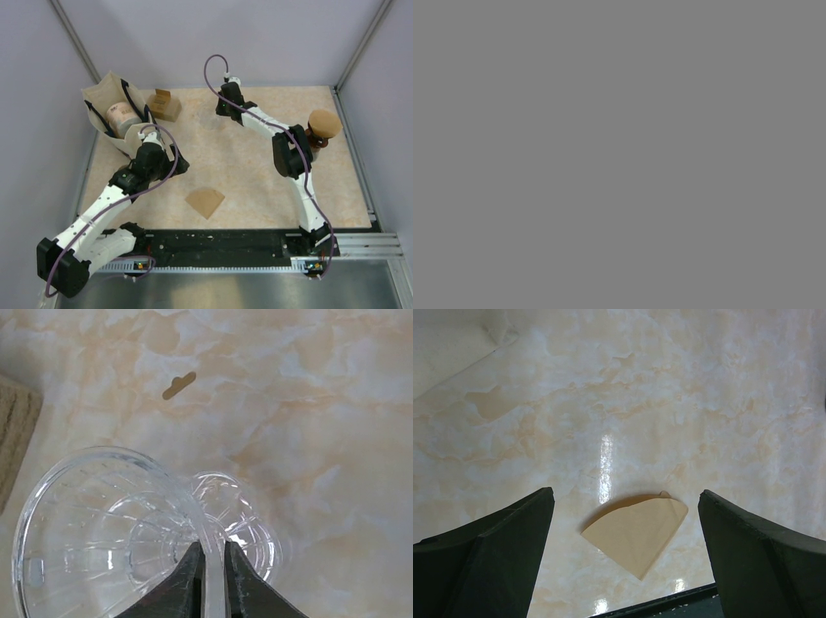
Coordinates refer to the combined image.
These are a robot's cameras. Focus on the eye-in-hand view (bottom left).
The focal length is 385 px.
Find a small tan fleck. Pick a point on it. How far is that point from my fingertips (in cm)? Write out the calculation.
Where the fingertips would meet: at (217, 550), depth ≈ 14.9 cm
Small tan fleck: at (178, 384), depth ≈ 23.7 cm
Forward = object depth - fingertip depth = 23.7 - 14.9 = 8.8 cm
Right of the fingertips ≈ -2.6 cm
Down from the fingertips ≈ -9.0 cm
Total distance = √(forward² + right² + down²) = √(8.8² + (-2.6)² + (-9.0)²) = 12.9 cm
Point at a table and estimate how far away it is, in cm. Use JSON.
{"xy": [384, 407], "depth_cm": 19.8}
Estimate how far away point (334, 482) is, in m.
0.20
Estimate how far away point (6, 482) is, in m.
0.27
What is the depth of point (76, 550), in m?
0.19
